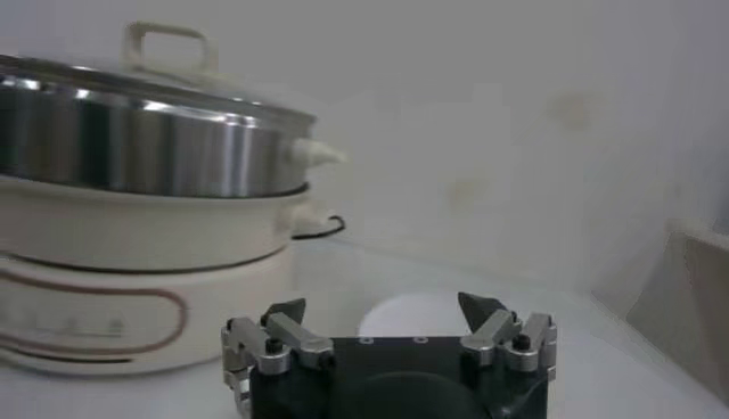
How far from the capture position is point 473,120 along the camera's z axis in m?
0.69

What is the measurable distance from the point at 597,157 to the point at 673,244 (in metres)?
0.21

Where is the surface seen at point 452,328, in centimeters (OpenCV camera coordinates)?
(10.3, 13.6, 45.5)

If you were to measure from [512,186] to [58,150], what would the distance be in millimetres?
657

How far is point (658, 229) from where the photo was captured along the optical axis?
677 mm

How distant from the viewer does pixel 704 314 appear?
0.68 m

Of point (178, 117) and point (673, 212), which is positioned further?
point (673, 212)

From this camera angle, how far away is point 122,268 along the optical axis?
25.8cm

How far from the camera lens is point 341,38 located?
69.3cm

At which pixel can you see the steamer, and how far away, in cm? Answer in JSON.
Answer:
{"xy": [148, 148], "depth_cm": 24.2}

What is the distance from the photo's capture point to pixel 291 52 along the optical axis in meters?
0.71

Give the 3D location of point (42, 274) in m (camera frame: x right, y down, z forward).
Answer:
(-0.224, 0.040, 0.256)

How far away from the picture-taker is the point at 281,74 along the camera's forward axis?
71.3 centimetres

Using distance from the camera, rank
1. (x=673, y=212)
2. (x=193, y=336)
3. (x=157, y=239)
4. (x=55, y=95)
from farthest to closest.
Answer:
(x=673, y=212)
(x=193, y=336)
(x=157, y=239)
(x=55, y=95)

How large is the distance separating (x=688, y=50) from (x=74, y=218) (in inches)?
34.29

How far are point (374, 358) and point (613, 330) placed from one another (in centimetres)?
54.6

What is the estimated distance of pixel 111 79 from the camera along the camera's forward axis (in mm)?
229
